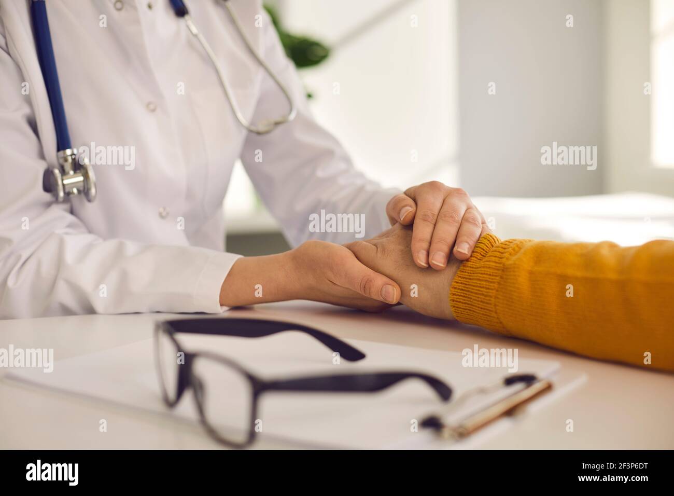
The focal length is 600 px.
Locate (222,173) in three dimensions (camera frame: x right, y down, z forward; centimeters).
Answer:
(-21, -13, 108)

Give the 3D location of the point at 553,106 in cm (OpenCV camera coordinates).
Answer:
(116, -76, 322)

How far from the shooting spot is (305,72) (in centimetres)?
326

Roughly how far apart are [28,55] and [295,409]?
2.23 ft

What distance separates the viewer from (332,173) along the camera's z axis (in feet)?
3.78

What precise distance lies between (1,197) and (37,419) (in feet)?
1.48

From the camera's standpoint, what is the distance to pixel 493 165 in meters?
3.33

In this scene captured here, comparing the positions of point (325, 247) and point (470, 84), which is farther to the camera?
point (470, 84)

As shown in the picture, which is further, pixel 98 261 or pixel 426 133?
pixel 426 133

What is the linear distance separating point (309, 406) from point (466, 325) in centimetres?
29

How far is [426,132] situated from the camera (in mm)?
3396

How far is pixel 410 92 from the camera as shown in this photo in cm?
336

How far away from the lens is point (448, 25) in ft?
10.9

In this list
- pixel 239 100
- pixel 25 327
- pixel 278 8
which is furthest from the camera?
pixel 278 8

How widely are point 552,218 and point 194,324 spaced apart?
2.70ft

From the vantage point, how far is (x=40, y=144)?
816 millimetres

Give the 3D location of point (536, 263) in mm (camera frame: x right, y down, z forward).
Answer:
(174, 14, 526)

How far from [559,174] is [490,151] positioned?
1.27ft

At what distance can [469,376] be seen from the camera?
1.37 ft

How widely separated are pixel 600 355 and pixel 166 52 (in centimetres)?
83

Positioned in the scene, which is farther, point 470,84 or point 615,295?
point 470,84

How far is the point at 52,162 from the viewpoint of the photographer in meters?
0.82

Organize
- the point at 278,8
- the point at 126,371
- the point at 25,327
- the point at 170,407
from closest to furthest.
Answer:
the point at 170,407 → the point at 126,371 → the point at 25,327 → the point at 278,8
